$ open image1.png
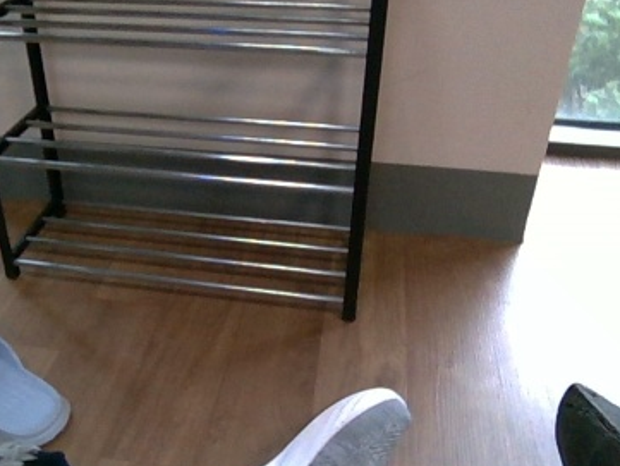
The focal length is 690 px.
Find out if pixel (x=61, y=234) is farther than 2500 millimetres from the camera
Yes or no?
No

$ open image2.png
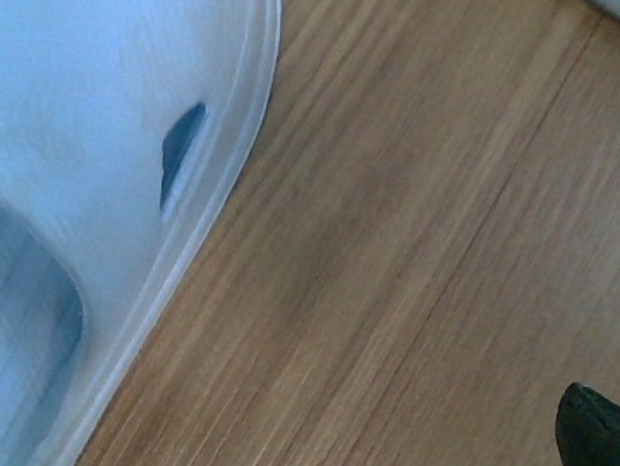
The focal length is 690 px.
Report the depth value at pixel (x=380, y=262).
189 millimetres

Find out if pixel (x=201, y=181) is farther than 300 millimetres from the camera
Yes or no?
No

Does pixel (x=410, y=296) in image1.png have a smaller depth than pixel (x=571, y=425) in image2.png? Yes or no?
No

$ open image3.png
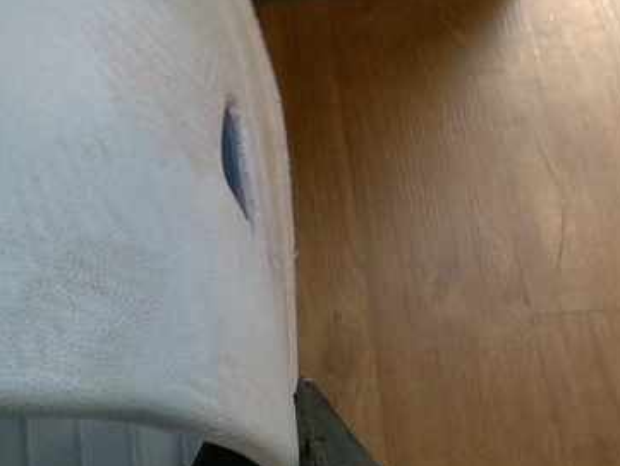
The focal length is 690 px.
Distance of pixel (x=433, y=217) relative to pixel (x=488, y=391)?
144 millimetres

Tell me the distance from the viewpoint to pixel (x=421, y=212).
576 millimetres

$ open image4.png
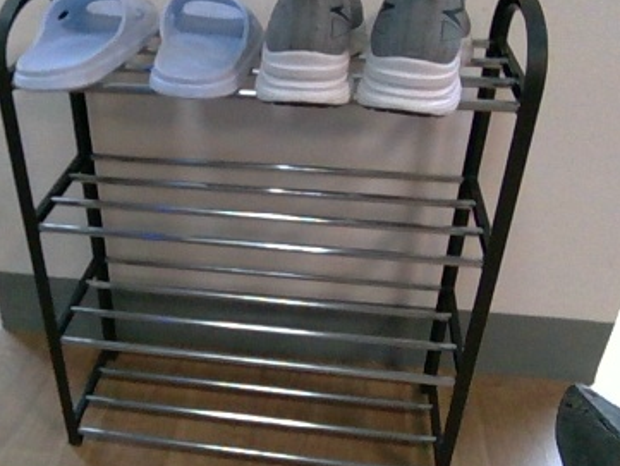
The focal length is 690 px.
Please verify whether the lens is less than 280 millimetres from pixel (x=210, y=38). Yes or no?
No

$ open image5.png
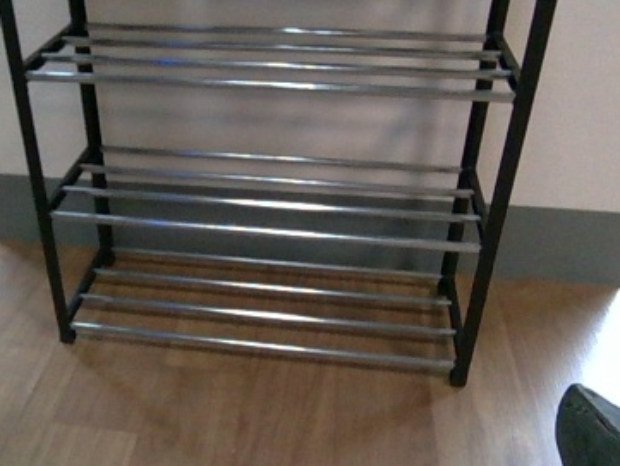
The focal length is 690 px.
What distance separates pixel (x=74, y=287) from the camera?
989 millimetres

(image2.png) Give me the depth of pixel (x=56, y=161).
122 millimetres

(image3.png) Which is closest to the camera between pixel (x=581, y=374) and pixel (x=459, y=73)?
Pixel (x=581, y=374)

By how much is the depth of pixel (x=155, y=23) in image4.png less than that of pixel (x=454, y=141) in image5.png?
288 millimetres

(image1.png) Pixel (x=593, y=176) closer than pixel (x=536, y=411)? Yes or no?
No

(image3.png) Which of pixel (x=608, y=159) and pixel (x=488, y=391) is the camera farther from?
Pixel (x=608, y=159)

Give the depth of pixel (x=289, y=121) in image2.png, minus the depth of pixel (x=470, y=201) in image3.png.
-392 millimetres

